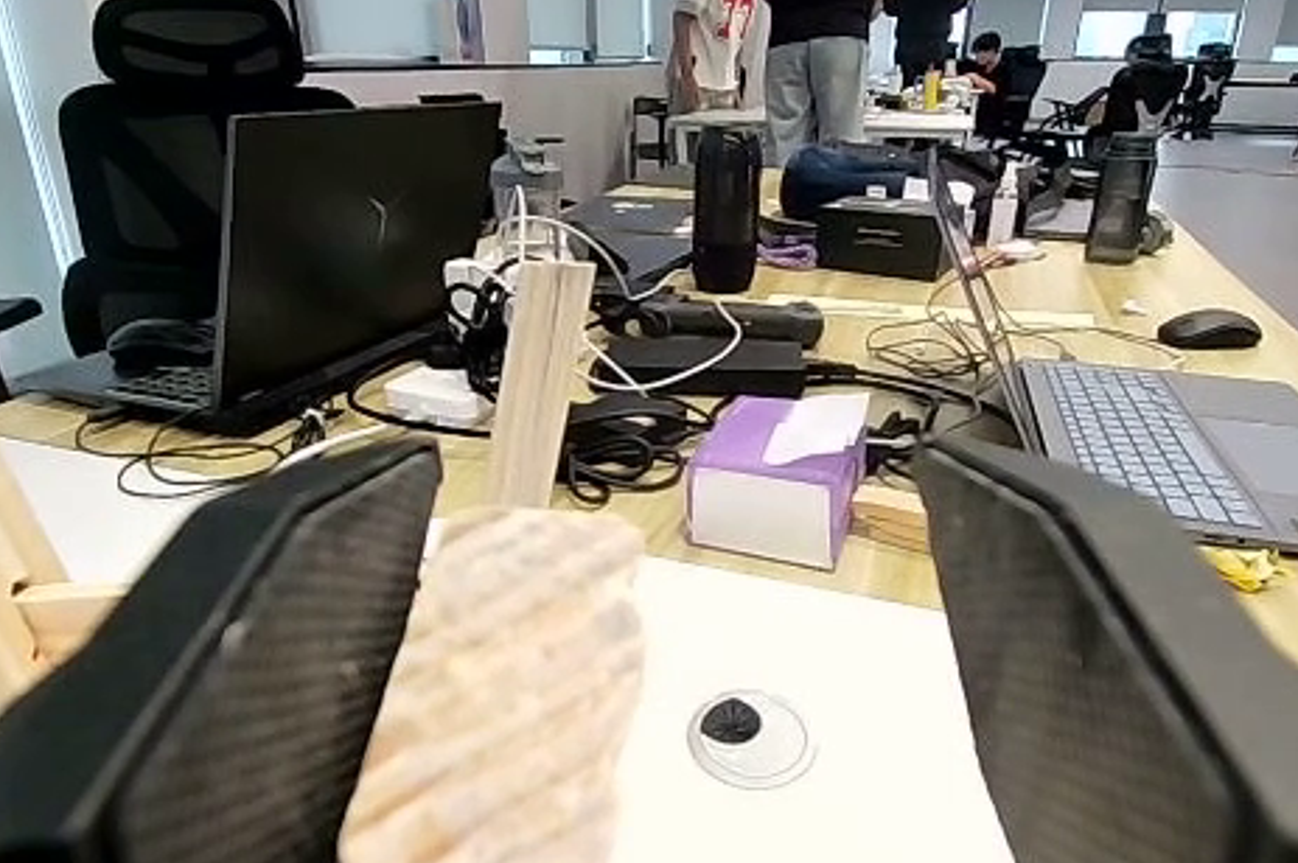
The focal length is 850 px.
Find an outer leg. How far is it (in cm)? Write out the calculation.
Pixel: (480, 749)
Edges: (367, 754), (618, 799)
Span in pixels = sqrt((618 - 367)**2 + (799 - 754)**2) = 255 px
True span ~ 2.4 cm
Distance = focal length * true span / span in pixels = 850 * 2.4 / 255 = 8.0 cm
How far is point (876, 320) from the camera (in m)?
1.01
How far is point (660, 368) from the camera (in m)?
0.78
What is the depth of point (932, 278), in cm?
119.3
